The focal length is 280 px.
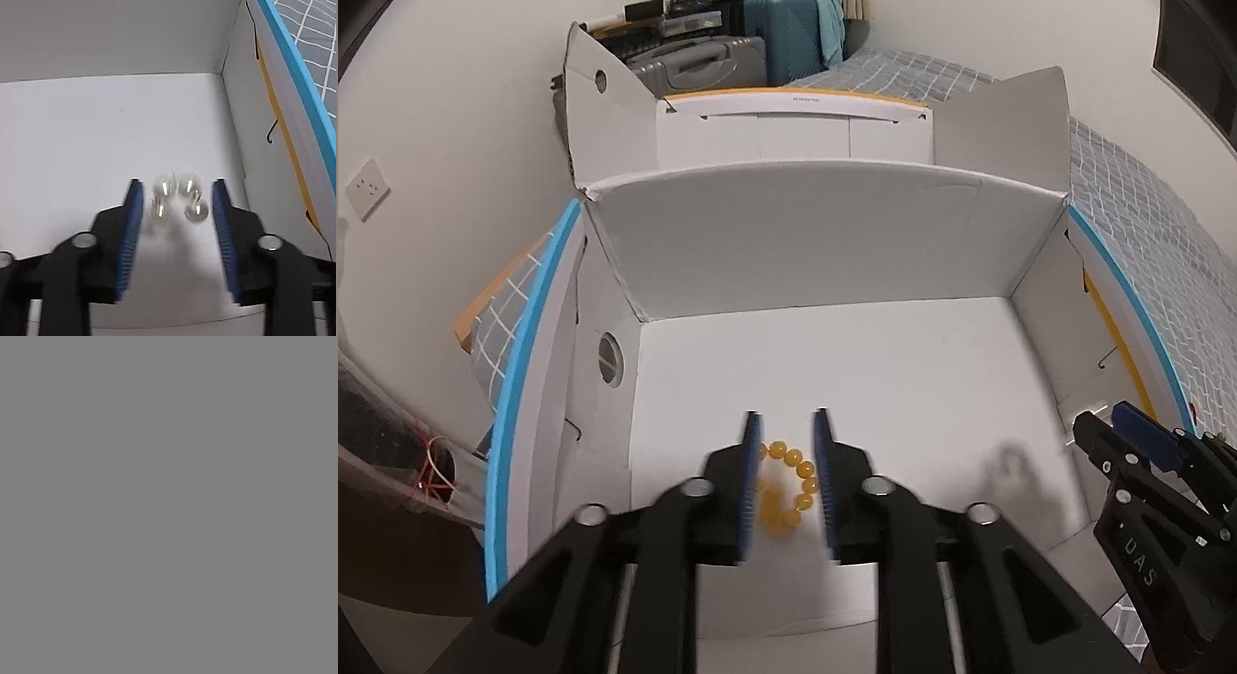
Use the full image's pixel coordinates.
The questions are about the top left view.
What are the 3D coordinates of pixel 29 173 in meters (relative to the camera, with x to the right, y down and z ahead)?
(-0.116, 0.008, 0.217)

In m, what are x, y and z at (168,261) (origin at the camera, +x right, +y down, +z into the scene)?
(0.000, 0.067, 0.194)

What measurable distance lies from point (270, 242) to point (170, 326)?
139 millimetres

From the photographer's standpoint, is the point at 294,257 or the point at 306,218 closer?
the point at 294,257

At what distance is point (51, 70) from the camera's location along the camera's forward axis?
24.4cm

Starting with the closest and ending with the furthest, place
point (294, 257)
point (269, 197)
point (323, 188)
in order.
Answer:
1. point (294, 257)
2. point (323, 188)
3. point (269, 197)

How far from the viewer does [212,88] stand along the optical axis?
0.256 metres

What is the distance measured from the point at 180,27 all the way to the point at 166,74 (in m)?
0.057

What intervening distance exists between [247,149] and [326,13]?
0.317 m

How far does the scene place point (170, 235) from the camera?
0.202 metres

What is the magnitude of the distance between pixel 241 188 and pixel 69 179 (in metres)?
0.136

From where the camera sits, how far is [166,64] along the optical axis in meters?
0.251

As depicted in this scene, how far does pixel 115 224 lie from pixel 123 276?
1.8 centimetres

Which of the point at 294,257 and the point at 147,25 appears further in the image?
the point at 147,25

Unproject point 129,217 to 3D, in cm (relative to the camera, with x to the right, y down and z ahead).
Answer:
(-1.2, 1.6, 8.8)

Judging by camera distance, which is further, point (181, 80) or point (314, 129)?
point (181, 80)

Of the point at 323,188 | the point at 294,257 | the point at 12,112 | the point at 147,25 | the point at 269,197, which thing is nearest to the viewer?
the point at 294,257

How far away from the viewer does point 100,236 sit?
79mm

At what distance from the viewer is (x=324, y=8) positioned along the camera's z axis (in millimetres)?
347

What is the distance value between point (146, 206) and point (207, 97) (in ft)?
0.377

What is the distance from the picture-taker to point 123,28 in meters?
0.209

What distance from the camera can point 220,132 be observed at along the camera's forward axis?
238mm

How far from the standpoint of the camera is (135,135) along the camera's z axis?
9.24 inches
